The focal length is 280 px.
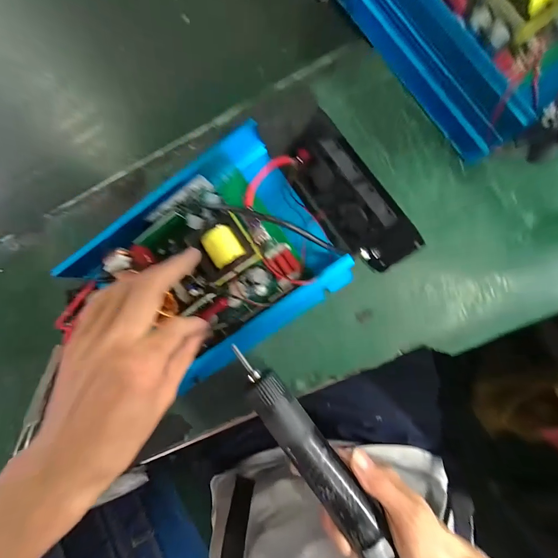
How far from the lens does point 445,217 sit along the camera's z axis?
0.261 meters

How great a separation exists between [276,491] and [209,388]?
193mm

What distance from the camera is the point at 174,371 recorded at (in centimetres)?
20.9

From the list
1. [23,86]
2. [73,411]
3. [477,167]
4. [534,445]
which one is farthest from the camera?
[23,86]

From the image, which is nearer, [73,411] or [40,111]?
[73,411]

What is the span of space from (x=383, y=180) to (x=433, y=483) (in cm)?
37.7

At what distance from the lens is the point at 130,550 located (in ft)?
2.264

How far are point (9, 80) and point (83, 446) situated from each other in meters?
1.164

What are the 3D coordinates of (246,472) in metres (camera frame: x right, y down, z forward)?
(-0.046, 0.277, 0.401)

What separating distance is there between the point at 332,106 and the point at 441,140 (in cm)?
10.4

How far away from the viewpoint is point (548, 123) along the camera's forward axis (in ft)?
0.640

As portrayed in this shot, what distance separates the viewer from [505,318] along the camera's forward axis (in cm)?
25.8

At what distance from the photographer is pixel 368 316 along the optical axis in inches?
10.50

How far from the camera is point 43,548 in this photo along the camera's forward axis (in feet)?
0.525

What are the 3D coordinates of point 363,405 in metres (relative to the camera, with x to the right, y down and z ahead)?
(0.126, 0.190, 0.424)

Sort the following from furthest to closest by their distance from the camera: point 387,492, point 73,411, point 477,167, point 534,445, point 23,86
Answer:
point 23,86 → point 534,445 → point 477,167 → point 387,492 → point 73,411

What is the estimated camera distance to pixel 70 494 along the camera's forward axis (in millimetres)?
162

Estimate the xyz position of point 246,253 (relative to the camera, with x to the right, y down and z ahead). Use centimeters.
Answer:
(-2.6, -2.0, 23.3)

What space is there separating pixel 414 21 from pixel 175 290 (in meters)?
0.315

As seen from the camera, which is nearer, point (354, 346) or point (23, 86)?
point (354, 346)

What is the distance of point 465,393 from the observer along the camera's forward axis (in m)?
0.905

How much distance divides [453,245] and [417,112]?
4.98 inches

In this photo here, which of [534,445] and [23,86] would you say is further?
[23,86]
